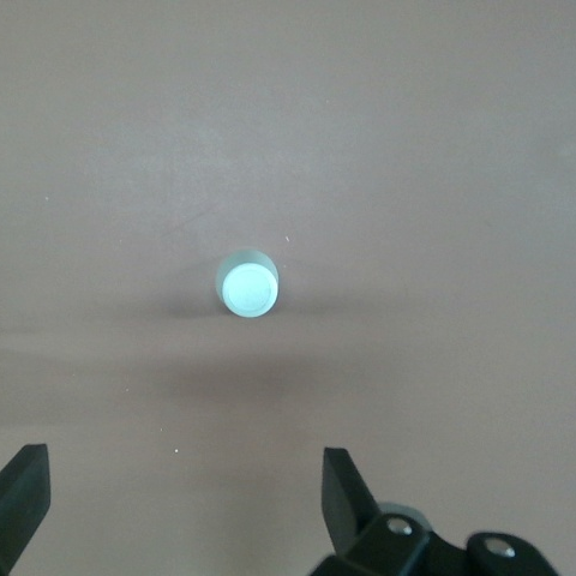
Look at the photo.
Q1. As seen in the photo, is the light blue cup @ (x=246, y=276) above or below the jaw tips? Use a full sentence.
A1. The light blue cup @ (x=246, y=276) appears above the jaw tips in the photo.

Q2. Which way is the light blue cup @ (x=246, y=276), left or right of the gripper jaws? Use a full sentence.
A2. In the photo, the light blue cup @ (x=246, y=276) is found to the right of the gripper.

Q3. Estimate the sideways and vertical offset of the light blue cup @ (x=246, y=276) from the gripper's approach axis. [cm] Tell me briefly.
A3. It's 3.9 cm right and 3.7 cm up.

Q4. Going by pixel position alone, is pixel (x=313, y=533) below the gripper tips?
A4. Yes.

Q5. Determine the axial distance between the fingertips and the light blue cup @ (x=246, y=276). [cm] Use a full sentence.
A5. Moving straight along its axis, the tool tip reaches the level of the light blue cup @ (x=246, y=276) after 31.0 cm.

